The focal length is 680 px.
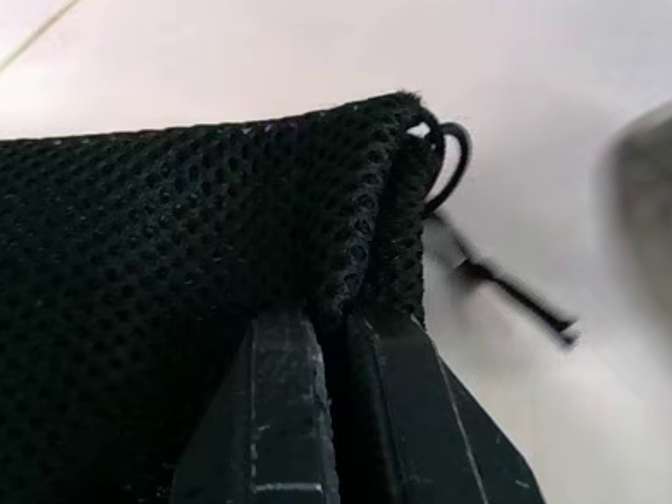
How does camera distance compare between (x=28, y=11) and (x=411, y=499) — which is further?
(x=28, y=11)

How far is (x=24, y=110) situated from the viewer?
0.525 feet

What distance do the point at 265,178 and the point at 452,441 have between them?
0.196 ft

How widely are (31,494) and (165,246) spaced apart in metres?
0.04

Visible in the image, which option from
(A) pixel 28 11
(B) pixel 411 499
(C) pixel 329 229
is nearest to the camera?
(B) pixel 411 499

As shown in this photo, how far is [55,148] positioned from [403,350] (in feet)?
0.30

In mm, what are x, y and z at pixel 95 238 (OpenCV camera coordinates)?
(-42, -2, 114)

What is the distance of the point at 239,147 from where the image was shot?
0.12 meters

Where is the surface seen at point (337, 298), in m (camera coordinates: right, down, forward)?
(0.000, 0.006, 0.090)

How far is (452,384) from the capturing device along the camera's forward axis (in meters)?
0.07

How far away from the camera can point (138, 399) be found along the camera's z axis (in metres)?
0.10

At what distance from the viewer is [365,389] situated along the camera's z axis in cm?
6.9

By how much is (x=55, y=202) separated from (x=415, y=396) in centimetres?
8.4

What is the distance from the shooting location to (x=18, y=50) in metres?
0.17

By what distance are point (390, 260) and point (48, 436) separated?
5.8 centimetres

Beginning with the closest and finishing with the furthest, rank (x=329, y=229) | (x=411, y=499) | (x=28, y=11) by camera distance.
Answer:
(x=411, y=499) < (x=329, y=229) < (x=28, y=11)

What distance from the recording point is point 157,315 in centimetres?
10.5

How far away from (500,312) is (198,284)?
6.9cm

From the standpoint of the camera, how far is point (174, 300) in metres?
0.11

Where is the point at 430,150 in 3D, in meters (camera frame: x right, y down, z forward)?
(0.014, -0.015, 0.106)

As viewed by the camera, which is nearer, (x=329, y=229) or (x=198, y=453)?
(x=198, y=453)

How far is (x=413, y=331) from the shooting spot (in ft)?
0.26
